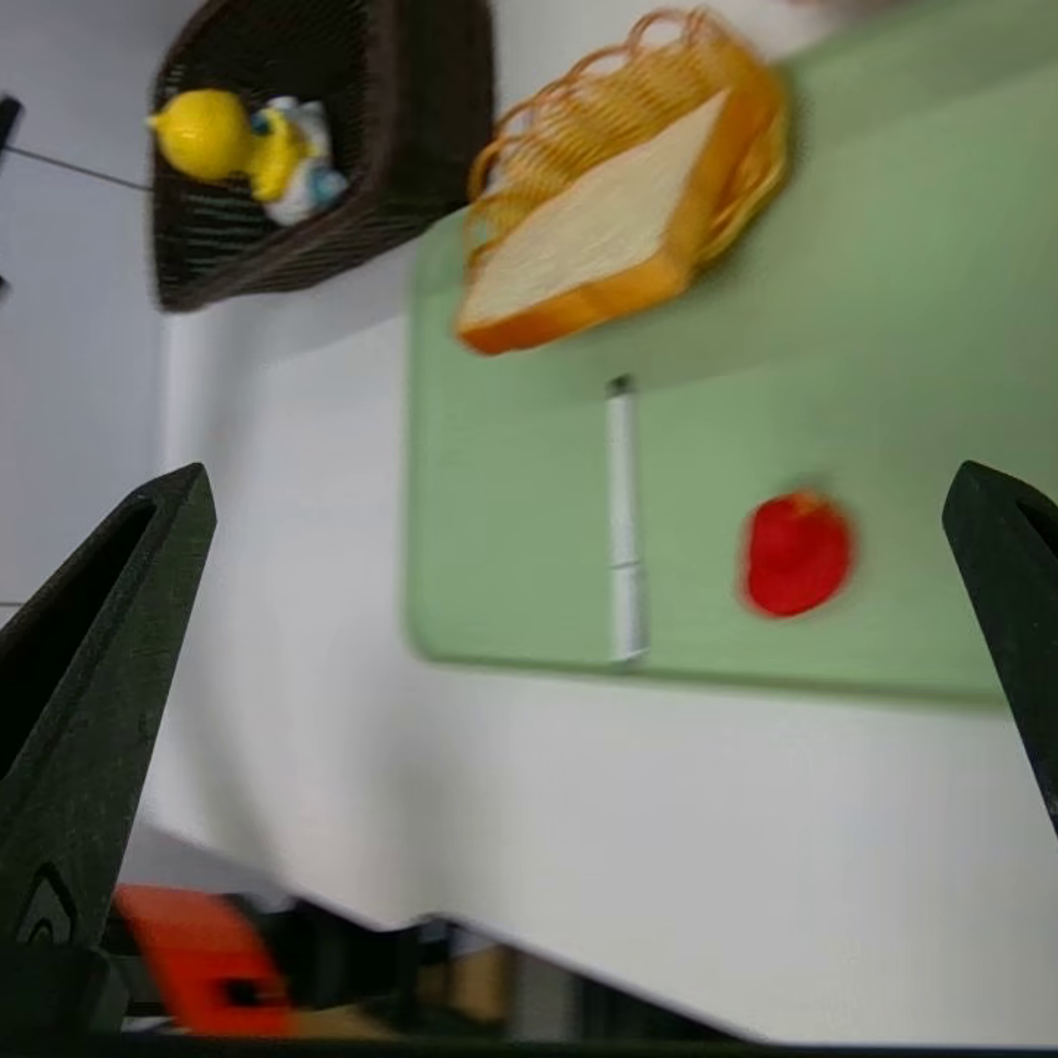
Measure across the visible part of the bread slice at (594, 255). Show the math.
Actual span ≈ 13.1 cm
Endpoints: (459, 336), (732, 173)
Span in the image = sqrt((732 - 459)^2 + (336 - 173)^2) = 318 px
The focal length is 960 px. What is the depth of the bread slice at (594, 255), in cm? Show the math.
Distance = focal length * actual span / span in the image = 960 * 13.1 / 318 = 39.5 cm
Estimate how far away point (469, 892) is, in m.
0.53
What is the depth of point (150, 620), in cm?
9.8
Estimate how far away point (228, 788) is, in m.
0.75
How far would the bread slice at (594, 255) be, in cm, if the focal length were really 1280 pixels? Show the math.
Distance = focal length * actual span / span in the image = 1280 * 13.1 / 318 = 52.7 cm
